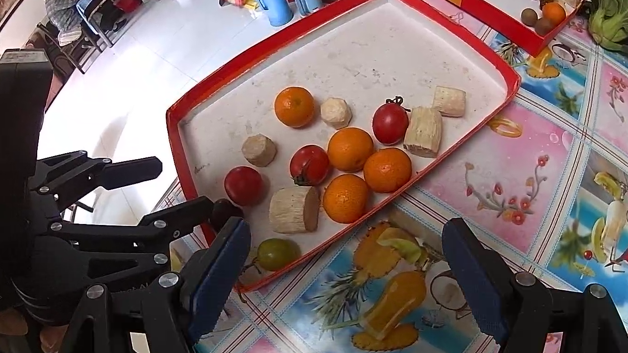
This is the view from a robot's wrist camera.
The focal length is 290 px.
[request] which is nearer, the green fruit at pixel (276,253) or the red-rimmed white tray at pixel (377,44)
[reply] Going with the green fruit.
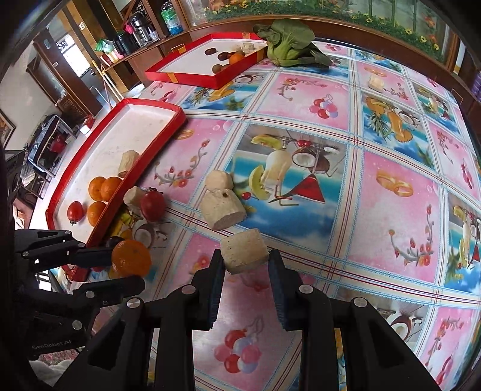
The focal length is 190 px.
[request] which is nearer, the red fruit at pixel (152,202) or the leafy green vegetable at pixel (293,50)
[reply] Going with the red fruit.
